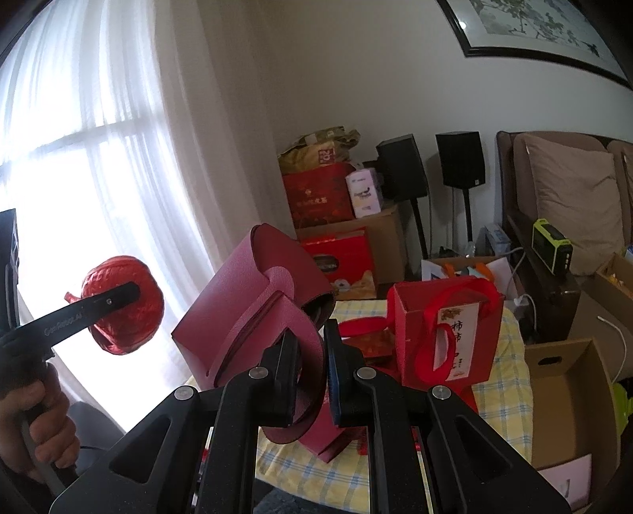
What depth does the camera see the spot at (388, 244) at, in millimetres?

Looks like 811 millimetres.

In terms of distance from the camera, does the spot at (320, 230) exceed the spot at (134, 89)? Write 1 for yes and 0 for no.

1

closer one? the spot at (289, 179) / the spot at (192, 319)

Should be the spot at (192, 319).

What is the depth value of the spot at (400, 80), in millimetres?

827 millimetres from the camera.

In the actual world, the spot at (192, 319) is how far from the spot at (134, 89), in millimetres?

Roughly 647 millimetres in a straight line.

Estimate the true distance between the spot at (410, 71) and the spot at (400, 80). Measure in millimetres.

Best guess: 73 millimetres.

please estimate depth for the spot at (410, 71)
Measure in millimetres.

Maybe 787 millimetres.

